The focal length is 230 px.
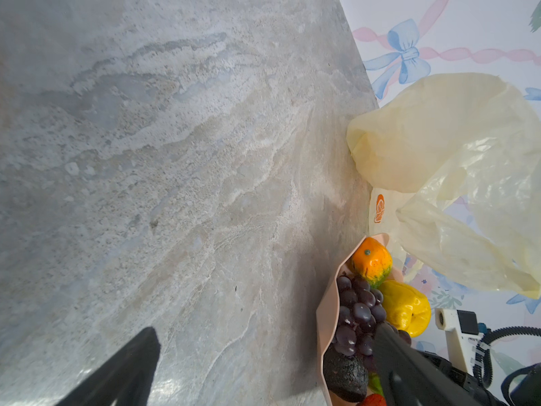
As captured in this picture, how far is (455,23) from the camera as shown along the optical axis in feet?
1.36

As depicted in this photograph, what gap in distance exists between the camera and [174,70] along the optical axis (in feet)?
0.54

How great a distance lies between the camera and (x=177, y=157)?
165 mm

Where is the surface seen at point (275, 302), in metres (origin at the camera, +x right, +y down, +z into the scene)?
(0.005, 0.101, 0.244)

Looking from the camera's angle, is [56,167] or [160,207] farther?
[160,207]

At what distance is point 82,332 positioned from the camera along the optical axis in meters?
0.12

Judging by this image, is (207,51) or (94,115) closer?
(94,115)

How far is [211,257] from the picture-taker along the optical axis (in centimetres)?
18.5

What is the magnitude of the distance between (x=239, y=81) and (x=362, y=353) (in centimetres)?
29.5

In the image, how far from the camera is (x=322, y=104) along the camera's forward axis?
1.079 feet

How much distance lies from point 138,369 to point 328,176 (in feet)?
1.02

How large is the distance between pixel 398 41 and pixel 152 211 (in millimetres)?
552

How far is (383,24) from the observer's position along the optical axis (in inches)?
17.33

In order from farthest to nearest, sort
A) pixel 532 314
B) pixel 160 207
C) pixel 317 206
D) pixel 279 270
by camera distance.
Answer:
pixel 532 314
pixel 317 206
pixel 279 270
pixel 160 207

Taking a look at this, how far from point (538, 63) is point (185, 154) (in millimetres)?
670

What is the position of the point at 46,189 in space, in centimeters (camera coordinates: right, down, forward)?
(-11.2, -0.6, 11.3)

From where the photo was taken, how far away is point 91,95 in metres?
0.13

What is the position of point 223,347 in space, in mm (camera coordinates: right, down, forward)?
(-41, 116, 193)

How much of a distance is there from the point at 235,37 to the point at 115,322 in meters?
0.23

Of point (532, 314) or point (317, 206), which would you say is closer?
point (317, 206)

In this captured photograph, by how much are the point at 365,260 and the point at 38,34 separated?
36.4 cm

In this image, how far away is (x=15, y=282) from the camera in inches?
4.13

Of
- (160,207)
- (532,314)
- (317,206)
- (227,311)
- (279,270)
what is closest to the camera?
(160,207)
